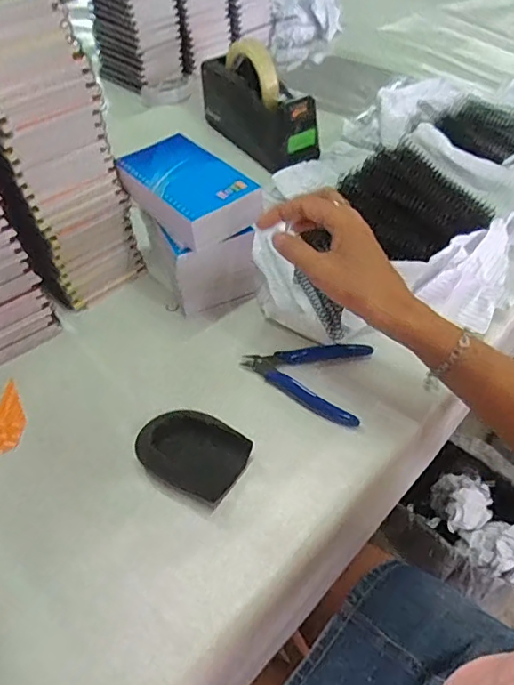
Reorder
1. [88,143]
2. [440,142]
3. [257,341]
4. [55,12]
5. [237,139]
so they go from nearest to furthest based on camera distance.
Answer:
1. [55,12]
2. [88,143]
3. [257,341]
4. [440,142]
5. [237,139]

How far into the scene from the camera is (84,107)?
43.6 cm

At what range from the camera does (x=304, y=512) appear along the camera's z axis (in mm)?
407

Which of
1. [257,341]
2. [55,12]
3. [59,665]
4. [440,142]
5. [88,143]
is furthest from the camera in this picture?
[440,142]

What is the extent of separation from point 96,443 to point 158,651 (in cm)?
17.5

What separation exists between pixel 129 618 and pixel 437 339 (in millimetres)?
295

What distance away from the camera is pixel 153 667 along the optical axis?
0.341 metres

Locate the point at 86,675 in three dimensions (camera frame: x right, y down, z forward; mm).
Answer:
(-111, 217, 335)

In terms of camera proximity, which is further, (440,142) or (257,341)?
(440,142)

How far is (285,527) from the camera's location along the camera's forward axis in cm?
39.9

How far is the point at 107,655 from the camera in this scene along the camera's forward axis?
344 millimetres

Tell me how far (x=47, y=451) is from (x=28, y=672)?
16.6 centimetres

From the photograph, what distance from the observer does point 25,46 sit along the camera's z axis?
0.383m

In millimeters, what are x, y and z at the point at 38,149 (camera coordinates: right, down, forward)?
(-182, -162, 430)

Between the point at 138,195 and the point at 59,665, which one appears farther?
the point at 138,195

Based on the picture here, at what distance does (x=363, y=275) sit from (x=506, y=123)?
534 millimetres

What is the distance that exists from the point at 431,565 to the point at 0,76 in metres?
0.854

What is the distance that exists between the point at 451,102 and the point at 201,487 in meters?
0.673

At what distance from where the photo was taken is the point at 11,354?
0.509m

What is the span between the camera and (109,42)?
800mm

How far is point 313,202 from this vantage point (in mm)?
409

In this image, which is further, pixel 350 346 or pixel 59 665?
pixel 350 346

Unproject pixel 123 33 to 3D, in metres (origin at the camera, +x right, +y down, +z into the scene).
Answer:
(-0.203, -0.469, 0.781)
